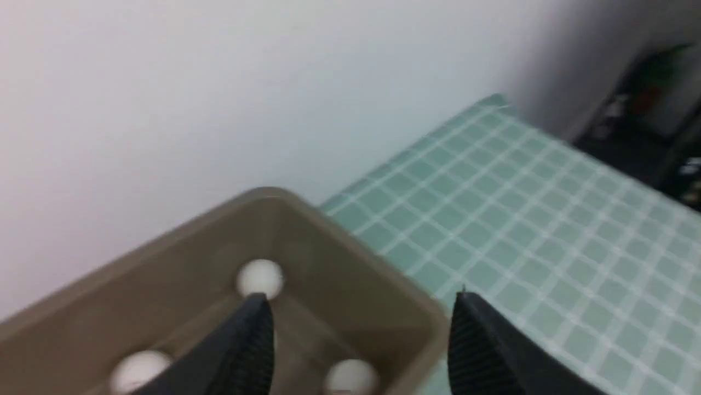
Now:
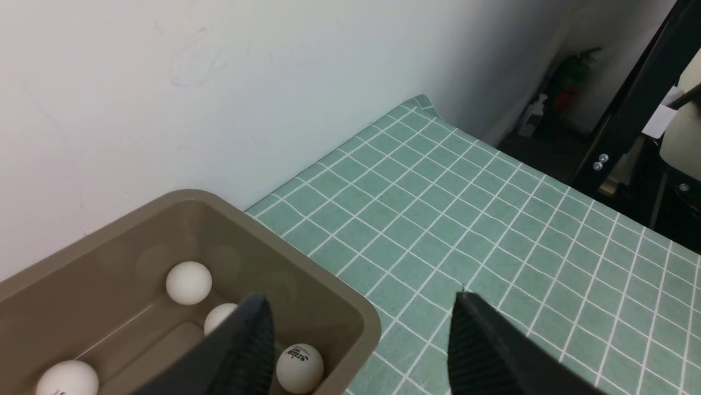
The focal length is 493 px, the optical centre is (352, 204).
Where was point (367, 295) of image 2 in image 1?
[436, 297]
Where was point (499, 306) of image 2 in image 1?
[580, 316]
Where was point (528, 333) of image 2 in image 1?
[608, 346]
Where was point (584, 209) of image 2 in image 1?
[674, 216]
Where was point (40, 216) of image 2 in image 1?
[131, 209]
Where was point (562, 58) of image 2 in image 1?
[643, 56]
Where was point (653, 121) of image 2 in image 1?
out of view
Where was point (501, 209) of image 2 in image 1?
[582, 213]
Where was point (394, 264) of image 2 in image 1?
[466, 267]
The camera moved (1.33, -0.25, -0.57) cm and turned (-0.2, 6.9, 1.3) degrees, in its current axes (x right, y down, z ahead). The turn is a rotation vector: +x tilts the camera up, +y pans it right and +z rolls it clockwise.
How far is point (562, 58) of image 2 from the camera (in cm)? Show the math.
Same point in image 1: (643, 56)
Lens distortion: small
Corrected for the turn = (643, 56) rotated by (0.2, -6.9, -1.3) degrees = (565, 57)
Parallax in x = 565 - 562 = 3 px, too small to triangulate
Estimated depth ≈ 228.6 cm
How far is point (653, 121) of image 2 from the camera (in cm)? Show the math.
Same point in image 1: out of view, so can't triangulate
Estimated depth ≈ 88.9 cm
